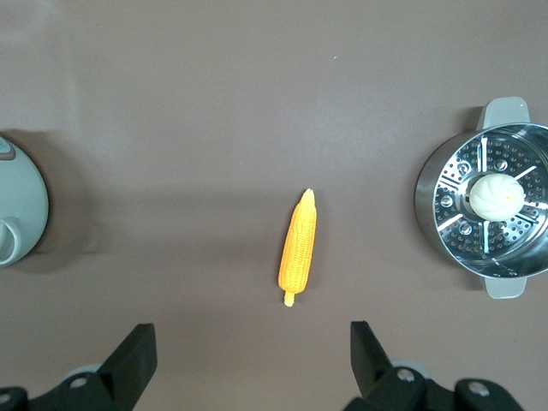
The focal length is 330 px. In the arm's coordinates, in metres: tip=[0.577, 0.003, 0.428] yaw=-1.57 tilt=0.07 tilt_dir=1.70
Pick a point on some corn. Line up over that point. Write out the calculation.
Corn: pixel (292, 277)
Spot straight below the gripper: (285, 210)
Offset right in the picture ≈ 0.012 m
Offset up in the picture ≈ -0.113 m
Picture right, in the arm's axes = (cos(yaw), sin(yaw)) = (cos(-1.57), sin(-1.57)) = (0.001, -1.000)
Picture up, in the arm's axes = (-sin(yaw), cos(yaw)) = (1.000, 0.001)
Move = offset right · picture right + offset up · picture up = 0.012 · (0.001, -1.000) + (-0.113) · (1.000, 0.001) = (-0.113, -0.012) m
Goal = tip + move = (0.577, 0.003) + (-0.113, -0.012) = (0.464, -0.009) m
Distance to move = √((-0.113)² + (-0.012)²) = 0.114 m
Lined up to begin with (within 0.02 m)? 0.114 ≥ 0.02, so no
